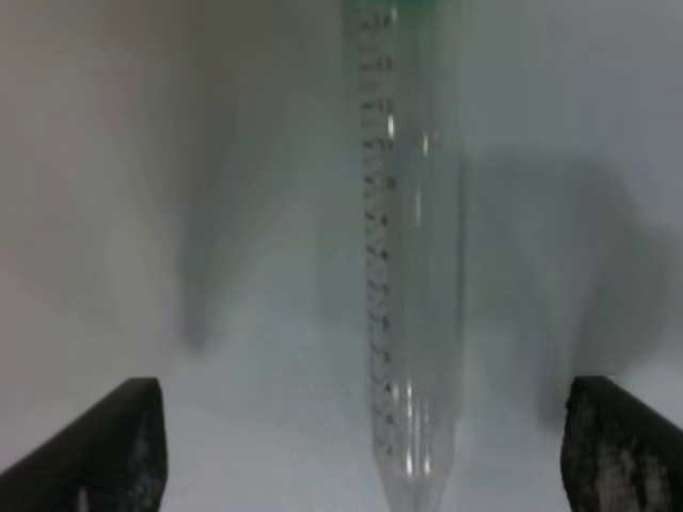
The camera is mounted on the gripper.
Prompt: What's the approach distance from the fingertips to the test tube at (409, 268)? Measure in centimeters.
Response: around 1.4 cm

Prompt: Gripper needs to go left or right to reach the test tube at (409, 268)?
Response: right

